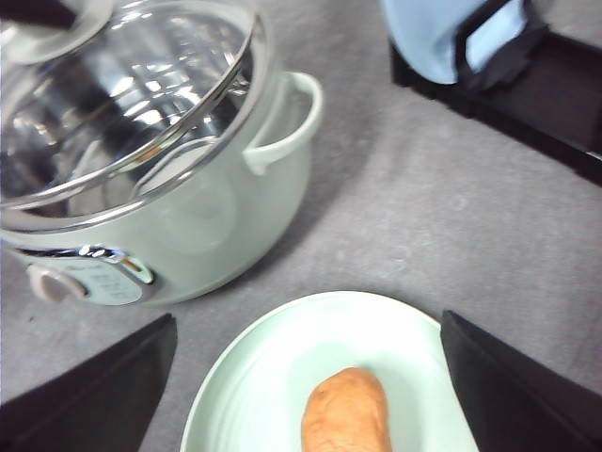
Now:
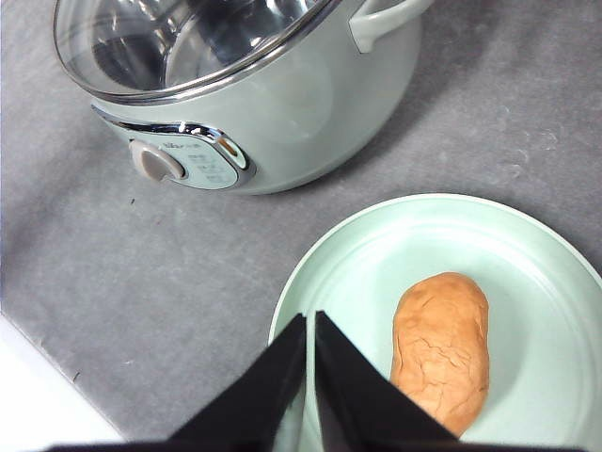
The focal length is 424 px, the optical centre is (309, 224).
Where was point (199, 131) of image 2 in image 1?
[102, 253]
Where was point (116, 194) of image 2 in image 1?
[12, 312]
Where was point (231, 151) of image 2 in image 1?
[135, 268]
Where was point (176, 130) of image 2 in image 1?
[77, 254]
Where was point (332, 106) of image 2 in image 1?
[233, 221]
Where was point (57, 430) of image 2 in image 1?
out of view
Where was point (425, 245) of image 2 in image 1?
[330, 340]
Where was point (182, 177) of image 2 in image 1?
[85, 296]
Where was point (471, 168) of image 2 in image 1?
[364, 264]
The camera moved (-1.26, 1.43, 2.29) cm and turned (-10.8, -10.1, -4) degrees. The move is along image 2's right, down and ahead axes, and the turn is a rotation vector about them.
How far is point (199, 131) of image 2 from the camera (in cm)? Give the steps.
Match in image 1: (102, 253)
Lens distortion: small
With the camera's turn undone = (102, 253) rotated by (10.8, 10.1, 4) degrees = (188, 162)
Parallax in y = 162 - 131 = 31 px
Pixels from centre = 162 - 224 = -62 px
Depth = (focal length * move down - pixels from centre * move ahead) / parallax = (424 * 1.43 - (-62) * 2.29) / 31 = (606.32 - (-141.98)) / 31 = 748.3 / 31 = 24.1 cm
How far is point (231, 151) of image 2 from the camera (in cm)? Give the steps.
Match in image 1: (135, 268)
Lens distortion: small
With the camera's turn undone = (135, 268) rotated by (10.8, 10.1, 4) degrees = (218, 178)
Parallax in y = 178 - 151 = 27 px
Pixels from centre = 178 - 224 = -46 px
Depth = (focal length * move down - pixels from centre * move ahead) / parallax = (424 * 1.43 - (-46) * 2.29) / 27 = (606.32 - (-105.34)) / 27 = 711.66 / 27 = 26.4 cm
